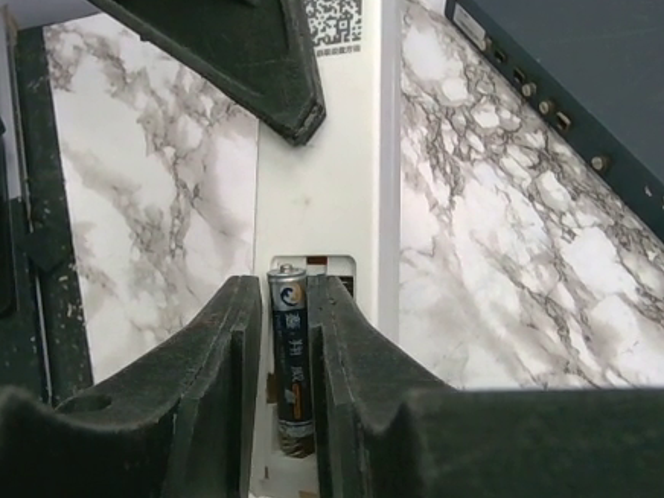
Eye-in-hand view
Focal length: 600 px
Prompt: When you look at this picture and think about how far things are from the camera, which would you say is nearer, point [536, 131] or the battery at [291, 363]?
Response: the battery at [291, 363]

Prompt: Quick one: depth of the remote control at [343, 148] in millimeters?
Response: 150 millimetres

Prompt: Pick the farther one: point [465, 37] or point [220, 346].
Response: point [465, 37]

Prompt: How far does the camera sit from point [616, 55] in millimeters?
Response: 499 millimetres

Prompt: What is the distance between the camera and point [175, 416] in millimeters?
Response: 68 millimetres

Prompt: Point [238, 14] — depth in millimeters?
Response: 155 millimetres

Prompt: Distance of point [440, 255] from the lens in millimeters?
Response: 443 millimetres

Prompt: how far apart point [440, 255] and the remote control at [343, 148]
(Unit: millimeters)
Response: 304 millimetres

